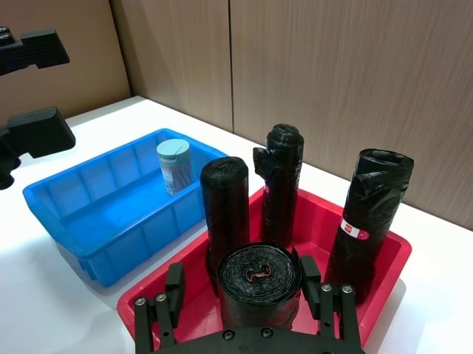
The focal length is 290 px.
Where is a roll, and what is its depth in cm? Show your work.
Pixel: (259, 276)
Edge pixels: (218, 285), (299, 286)
Apparent size = √((299 − 218)² + (286 − 285)²) = 81 px
Physical size ≈ 4.6 cm
Depth = focal length × physical size ÷ apparent size = 290 × 4.6 ÷ 81 = 16.5 cm
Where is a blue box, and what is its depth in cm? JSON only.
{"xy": [107, 208], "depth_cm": 45.0}
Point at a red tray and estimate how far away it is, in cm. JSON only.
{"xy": [318, 217], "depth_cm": 35.6}
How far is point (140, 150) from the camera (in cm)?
48.6
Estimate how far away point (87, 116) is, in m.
0.74
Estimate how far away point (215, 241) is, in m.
0.27
